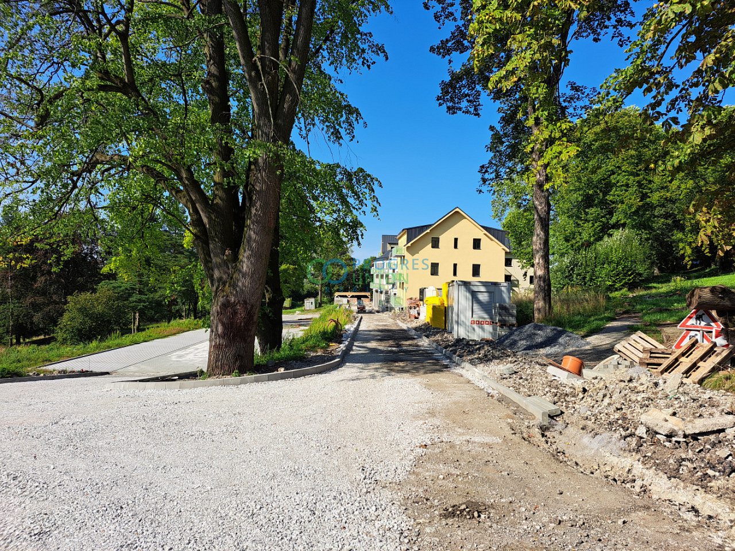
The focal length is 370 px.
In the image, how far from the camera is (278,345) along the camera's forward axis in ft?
36.4

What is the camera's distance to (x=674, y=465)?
3506 millimetres

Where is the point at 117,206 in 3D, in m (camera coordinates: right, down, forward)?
(-6.85, -1.88, 10.20)

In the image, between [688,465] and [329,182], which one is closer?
[688,465]

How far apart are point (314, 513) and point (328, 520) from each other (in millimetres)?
138

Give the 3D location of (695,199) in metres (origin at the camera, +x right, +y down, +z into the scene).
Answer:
(5.85, -1.36, 6.63)

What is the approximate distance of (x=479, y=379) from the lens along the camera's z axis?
8023mm

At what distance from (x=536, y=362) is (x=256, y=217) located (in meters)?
7.11

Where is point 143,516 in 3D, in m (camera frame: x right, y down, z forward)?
(-1.71, 1.84, 2.83)

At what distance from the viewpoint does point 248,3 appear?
10383mm

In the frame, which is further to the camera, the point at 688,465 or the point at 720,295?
the point at 720,295

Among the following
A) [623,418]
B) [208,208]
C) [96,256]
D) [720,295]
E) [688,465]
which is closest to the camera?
[688,465]

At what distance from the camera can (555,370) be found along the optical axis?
7.14 meters

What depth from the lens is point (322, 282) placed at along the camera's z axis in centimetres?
5616

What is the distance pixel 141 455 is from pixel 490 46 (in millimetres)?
9071

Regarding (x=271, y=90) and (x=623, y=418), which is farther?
(x=271, y=90)

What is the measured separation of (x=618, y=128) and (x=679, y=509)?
963cm

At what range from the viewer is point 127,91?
782 centimetres

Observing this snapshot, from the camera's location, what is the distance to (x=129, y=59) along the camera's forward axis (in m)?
7.66

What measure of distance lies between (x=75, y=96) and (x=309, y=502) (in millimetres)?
8489

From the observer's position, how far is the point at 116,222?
10703mm

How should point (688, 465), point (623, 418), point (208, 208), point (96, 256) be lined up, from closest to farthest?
point (688, 465)
point (623, 418)
point (208, 208)
point (96, 256)

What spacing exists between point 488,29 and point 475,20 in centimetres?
69
